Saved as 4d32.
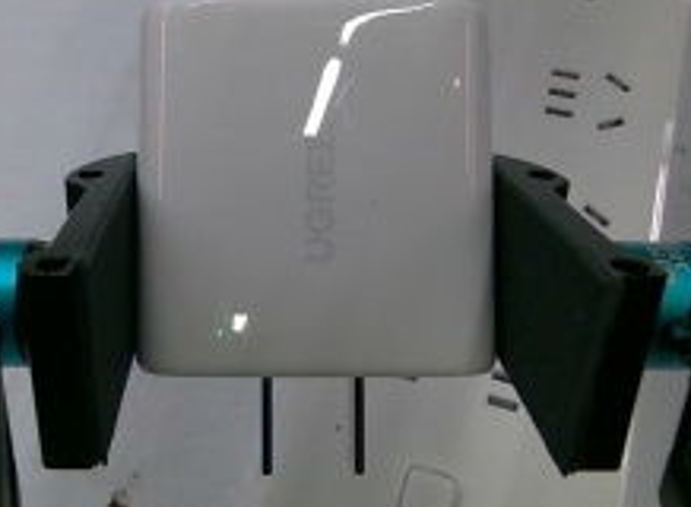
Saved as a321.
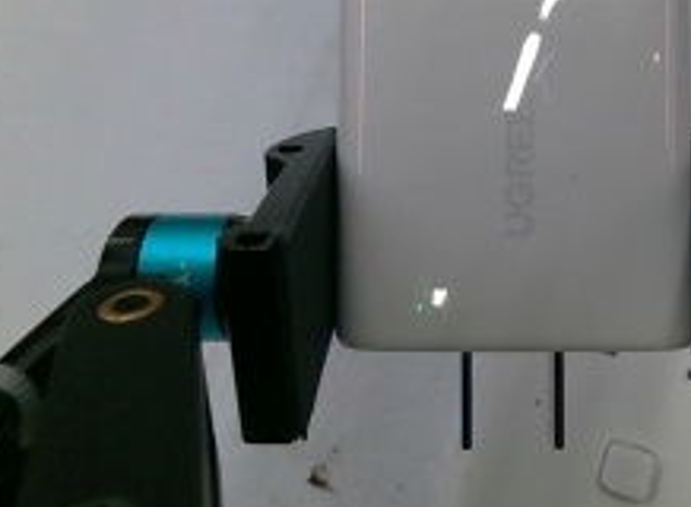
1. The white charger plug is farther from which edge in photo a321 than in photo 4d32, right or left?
Left.
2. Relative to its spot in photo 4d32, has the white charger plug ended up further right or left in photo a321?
Right.
